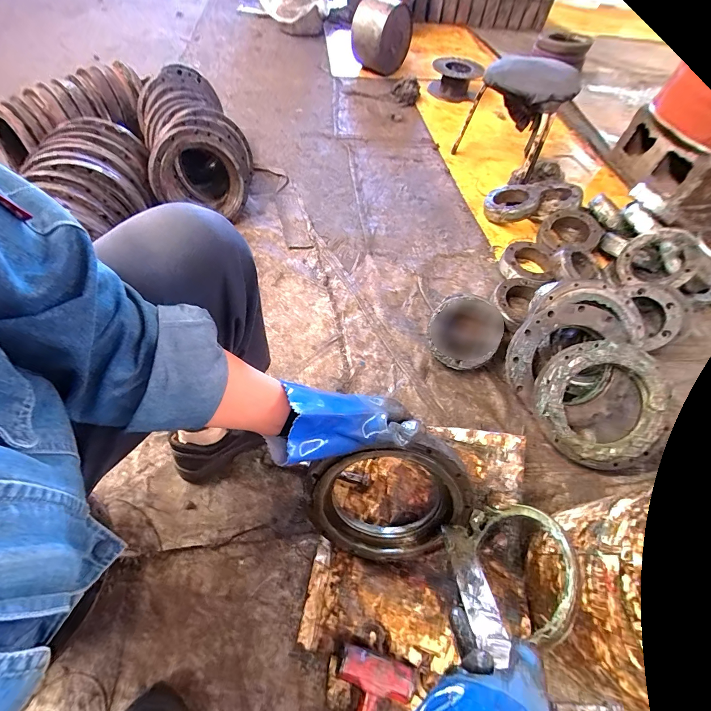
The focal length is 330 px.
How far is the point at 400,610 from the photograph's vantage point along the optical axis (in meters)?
0.510

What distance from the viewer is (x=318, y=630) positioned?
1.655 ft

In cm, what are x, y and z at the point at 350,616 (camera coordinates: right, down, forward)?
(-0.8, 39.9, 50.9)

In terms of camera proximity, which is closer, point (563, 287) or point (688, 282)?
point (563, 287)

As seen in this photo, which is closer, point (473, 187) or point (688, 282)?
point (688, 282)

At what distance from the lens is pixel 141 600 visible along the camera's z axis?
515 millimetres

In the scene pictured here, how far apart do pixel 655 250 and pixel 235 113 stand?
66.69 inches

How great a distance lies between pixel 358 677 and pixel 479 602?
0.227 meters

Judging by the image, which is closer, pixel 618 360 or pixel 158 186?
pixel 618 360

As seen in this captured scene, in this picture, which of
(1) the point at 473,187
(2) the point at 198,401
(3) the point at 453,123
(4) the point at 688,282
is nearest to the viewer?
(2) the point at 198,401

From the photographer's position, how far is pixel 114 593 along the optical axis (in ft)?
1.680

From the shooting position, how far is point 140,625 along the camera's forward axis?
49.9 cm

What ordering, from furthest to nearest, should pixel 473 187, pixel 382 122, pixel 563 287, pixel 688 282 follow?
pixel 382 122, pixel 473 187, pixel 688 282, pixel 563 287

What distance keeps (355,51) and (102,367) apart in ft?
9.203

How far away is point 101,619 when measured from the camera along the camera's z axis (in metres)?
0.495

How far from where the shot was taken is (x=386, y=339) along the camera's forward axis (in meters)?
0.805

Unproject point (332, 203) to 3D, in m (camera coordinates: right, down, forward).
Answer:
(-0.078, -0.514, 1.126)

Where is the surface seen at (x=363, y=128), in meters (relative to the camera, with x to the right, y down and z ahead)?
(0.037, -1.023, 1.506)

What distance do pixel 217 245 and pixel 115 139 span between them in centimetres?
82.6

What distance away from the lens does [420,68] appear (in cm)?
211.3

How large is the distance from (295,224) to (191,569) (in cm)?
90.3

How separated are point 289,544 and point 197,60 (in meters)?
2.483

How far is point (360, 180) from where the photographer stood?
1239 mm
